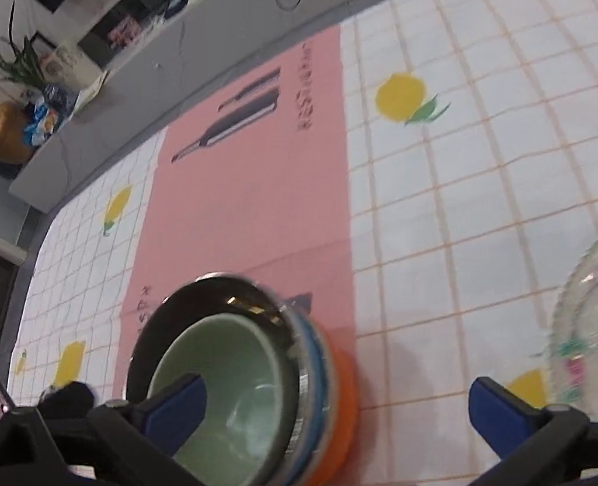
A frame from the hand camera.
Input: Of the long grey media console @ [240, 13] and the lemon-print tablecloth @ [550, 129], which lies nearer to the camera? Answer in a sentence.
Output: From the camera's viewpoint, the closer of the long grey media console @ [240, 13] and the lemon-print tablecloth @ [550, 129] is the lemon-print tablecloth.
Input: How far are the long grey media console @ [240, 13] and the spot at pixel [327, 215] from each other? A rough figure will do. Answer in a sentence.
Output: As the crow flies, the long grey media console @ [240, 13] to the spot at pixel [327, 215] is 130 cm.
Input: Is it the spot at pixel [142, 109] or the spot at pixel [327, 215] that's farther from the camera? Answer in a sentence.
Output: Of the spot at pixel [142, 109] and the spot at pixel [327, 215], the camera is farther from the spot at pixel [142, 109].
Input: How far off is the spot at pixel [48, 324] from whoever took this picture? A rough figure will do. Answer in a sentence.
Output: Along the camera's viewing axis, the spot at pixel [48, 324] is 60 cm out.
Input: How far away does the spot at pixel [294, 362] sit from the point where this was shot? A rough figure will do. Answer in a sentence.
Output: Measured from the camera, the spot at pixel [294, 362] is 19 cm away.
